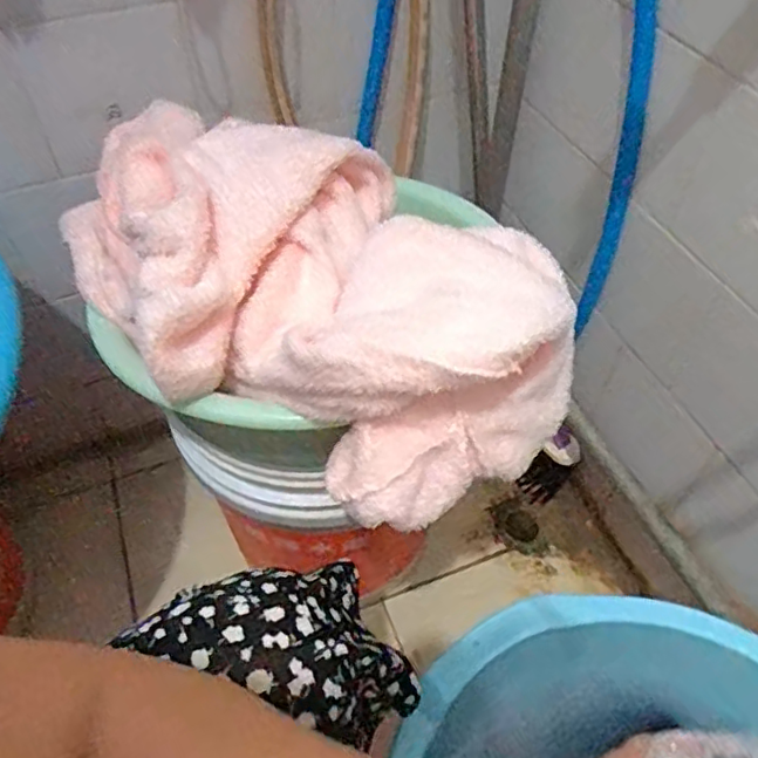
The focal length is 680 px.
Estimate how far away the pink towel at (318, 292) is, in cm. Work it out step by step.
Edge pixels: (99, 162), (565, 419)
Real span ~ 37.5 cm
Apparent span = sqrt((565 - 99)**2 + (419 - 162)**2) = 532 px
Depth = focal length * real span / apparent span = 680 * 37.5 / 532 = 47.9 cm
